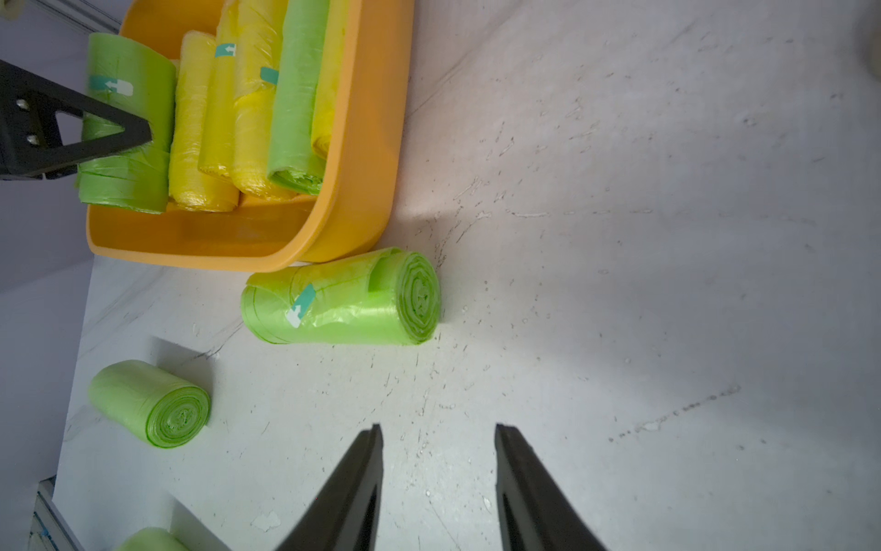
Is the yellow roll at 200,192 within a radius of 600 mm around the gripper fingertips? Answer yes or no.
Yes
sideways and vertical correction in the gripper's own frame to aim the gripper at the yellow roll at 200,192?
Left: 207 mm, up: 24 mm
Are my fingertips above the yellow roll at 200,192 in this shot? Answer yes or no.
No
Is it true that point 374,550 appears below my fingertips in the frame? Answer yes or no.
Yes
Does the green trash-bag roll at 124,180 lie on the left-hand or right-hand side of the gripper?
Left
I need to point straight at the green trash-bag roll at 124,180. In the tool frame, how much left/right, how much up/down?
Left: 249 mm, up: 38 mm
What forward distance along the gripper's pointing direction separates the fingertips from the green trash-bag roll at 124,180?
184 mm
